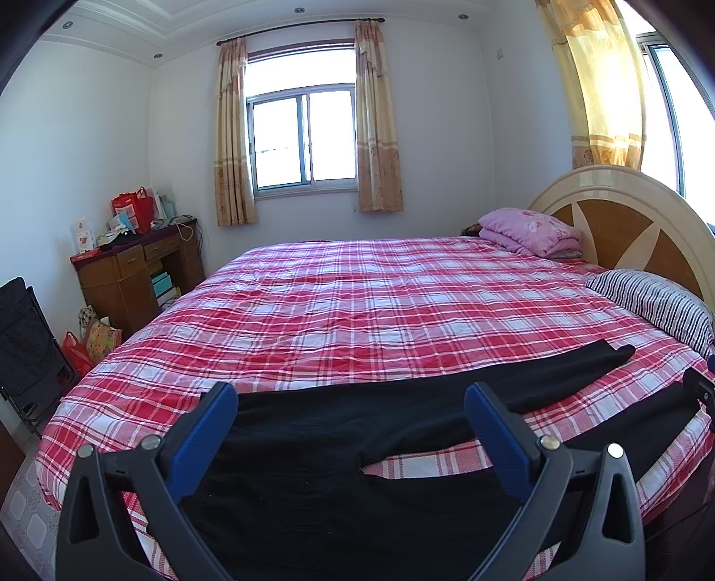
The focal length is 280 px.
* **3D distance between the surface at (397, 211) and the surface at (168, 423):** 2.20 metres
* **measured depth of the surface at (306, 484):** 0.25 metres
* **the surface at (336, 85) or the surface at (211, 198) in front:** the surface at (336, 85)
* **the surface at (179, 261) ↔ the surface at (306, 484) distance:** 2.38 metres
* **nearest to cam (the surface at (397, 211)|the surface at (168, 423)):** the surface at (168, 423)
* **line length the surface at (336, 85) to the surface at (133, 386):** 2.58 metres
